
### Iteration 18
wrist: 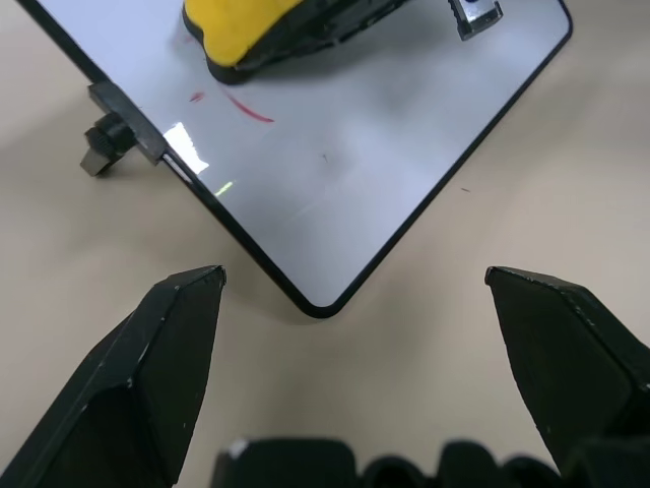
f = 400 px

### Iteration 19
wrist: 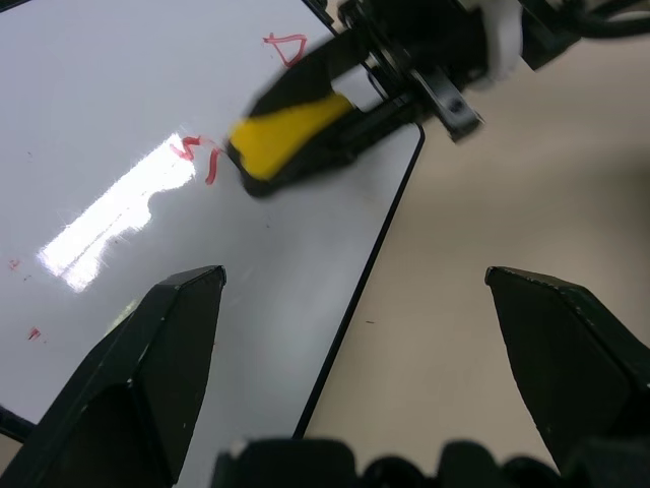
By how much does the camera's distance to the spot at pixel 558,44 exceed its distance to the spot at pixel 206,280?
63 millimeters
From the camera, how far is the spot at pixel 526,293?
87 millimeters

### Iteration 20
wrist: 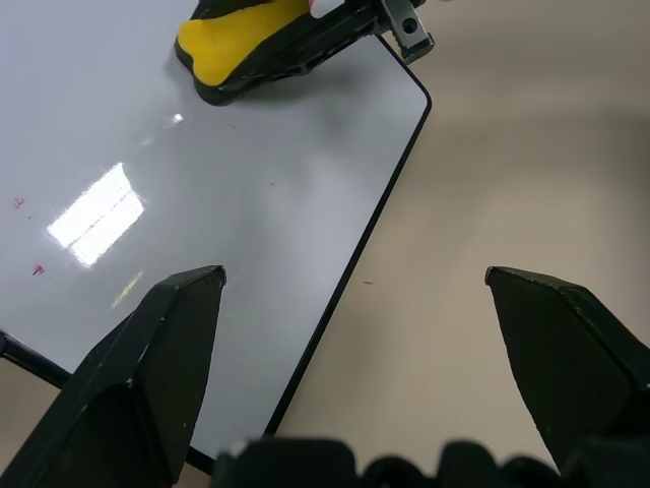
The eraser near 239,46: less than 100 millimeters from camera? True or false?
false
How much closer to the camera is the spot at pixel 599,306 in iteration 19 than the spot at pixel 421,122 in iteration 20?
203 millimeters
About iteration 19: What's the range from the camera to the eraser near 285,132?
180 millimeters
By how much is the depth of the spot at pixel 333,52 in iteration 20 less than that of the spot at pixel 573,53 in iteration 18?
96 millimeters
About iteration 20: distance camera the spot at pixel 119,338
65 millimeters
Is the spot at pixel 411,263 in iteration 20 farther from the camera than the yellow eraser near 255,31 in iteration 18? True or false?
true
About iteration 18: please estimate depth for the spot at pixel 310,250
171 millimeters
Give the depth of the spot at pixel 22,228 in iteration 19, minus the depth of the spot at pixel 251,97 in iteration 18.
-31 millimeters
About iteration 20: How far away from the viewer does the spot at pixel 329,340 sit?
186 millimeters
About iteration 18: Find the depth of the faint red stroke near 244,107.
165 millimeters
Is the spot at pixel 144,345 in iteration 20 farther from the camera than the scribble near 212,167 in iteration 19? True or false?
false
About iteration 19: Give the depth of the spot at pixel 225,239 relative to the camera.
177 millimeters
